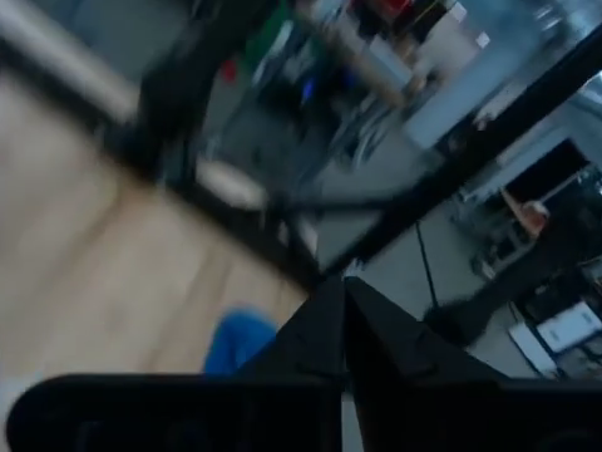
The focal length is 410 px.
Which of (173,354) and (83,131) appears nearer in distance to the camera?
(173,354)

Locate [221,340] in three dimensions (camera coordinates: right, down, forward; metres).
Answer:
(-0.100, 0.144, 0.509)

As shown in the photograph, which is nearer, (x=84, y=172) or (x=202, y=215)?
(x=84, y=172)

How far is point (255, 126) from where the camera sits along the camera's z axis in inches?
118.09

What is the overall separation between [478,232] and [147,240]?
4082mm

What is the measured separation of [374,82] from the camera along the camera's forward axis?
2.168 m

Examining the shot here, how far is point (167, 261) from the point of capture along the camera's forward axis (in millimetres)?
550

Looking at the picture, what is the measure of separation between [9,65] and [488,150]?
0.671 meters

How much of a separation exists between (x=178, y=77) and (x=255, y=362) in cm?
56.0

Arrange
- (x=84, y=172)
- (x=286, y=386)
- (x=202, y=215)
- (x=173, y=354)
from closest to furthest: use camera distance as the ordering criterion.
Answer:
(x=286, y=386) < (x=173, y=354) < (x=84, y=172) < (x=202, y=215)

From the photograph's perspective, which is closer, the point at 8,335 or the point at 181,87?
the point at 8,335

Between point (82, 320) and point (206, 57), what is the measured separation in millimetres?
363

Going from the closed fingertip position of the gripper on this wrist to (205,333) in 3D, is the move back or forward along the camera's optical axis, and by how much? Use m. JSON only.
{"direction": "forward", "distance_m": 0.404}

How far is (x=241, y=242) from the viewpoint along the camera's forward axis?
68.5 cm

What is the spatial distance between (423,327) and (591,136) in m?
4.221

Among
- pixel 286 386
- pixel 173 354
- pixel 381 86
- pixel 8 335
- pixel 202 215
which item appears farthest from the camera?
pixel 381 86

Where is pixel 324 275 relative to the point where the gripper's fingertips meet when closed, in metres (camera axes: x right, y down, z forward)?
(0.029, 0.067, 0.603)

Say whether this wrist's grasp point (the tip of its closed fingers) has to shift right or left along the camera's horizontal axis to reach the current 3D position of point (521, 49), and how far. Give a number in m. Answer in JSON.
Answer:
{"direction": "right", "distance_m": 2.208}

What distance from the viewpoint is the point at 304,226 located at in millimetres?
788

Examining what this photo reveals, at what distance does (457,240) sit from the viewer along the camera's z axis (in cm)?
432.0

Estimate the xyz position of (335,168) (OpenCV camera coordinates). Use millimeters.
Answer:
(265, -438, 3131)

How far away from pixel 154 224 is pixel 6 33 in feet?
1.239

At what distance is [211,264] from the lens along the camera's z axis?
1.985 feet

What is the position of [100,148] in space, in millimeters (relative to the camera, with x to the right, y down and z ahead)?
(-293, -113, 599)

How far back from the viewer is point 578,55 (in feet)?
1.470

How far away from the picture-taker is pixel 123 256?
0.504 m

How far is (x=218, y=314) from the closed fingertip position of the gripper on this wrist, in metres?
0.469
